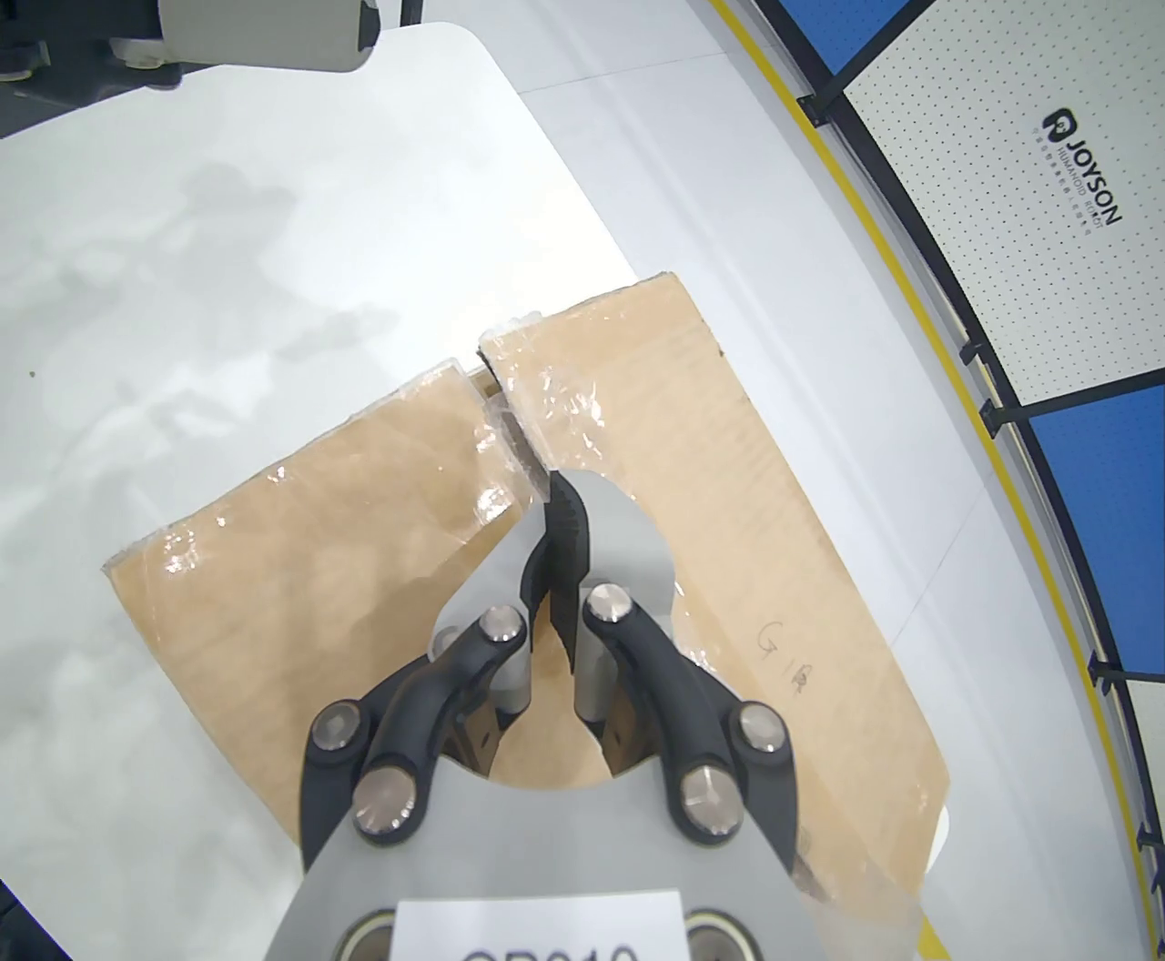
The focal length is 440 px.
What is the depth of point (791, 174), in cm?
149.4
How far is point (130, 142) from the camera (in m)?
0.265
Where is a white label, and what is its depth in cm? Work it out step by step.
Pixel: (641, 925)
Opposite edges: (394, 925), (683, 925)
Apparent span = 683 − 394 = 289 px
Physical span ≈ 3.4 cm
Depth = focal length × physical span ÷ apparent span = 440 × 3.4 ÷ 289 = 5.2 cm
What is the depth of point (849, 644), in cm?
20.1
